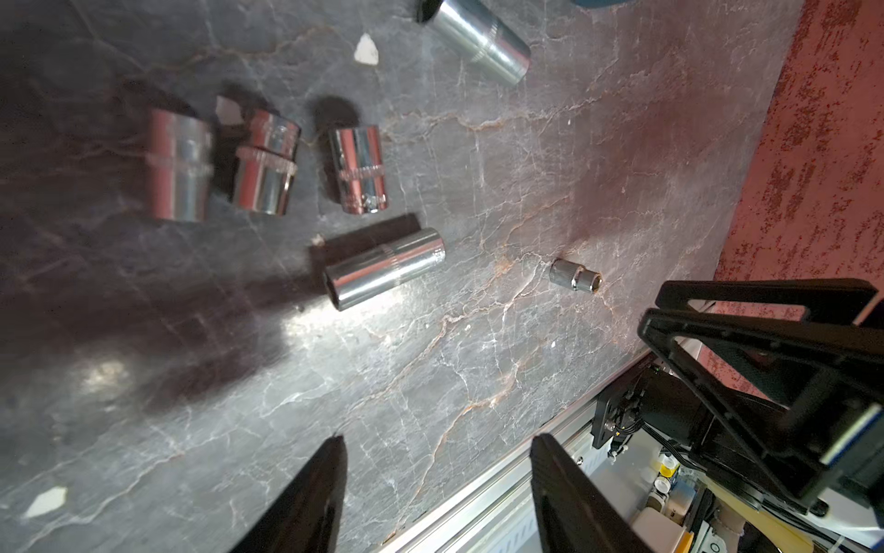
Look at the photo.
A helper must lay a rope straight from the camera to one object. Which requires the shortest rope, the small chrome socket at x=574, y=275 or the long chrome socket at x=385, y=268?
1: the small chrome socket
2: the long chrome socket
2
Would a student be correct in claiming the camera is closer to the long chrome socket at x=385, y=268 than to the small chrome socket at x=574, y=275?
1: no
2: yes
2
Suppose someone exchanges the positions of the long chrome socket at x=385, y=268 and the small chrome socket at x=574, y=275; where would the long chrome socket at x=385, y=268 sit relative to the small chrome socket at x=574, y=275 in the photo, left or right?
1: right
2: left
1
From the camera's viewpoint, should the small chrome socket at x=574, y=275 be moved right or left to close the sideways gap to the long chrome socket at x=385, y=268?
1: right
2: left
2
